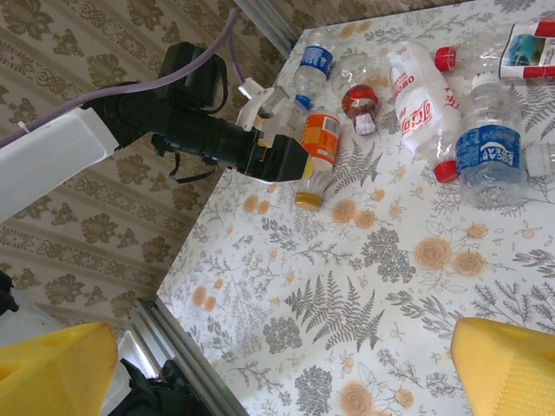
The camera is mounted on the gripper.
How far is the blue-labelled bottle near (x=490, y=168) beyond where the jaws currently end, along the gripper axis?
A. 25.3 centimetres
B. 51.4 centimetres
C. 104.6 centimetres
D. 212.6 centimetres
A

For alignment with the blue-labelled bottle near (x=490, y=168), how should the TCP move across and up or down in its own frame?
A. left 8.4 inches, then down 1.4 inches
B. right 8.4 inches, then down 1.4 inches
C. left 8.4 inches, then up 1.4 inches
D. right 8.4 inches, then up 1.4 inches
B

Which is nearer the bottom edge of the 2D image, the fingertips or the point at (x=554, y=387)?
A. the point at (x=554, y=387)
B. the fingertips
A

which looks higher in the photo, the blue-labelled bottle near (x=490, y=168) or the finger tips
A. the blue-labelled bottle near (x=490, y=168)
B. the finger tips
A

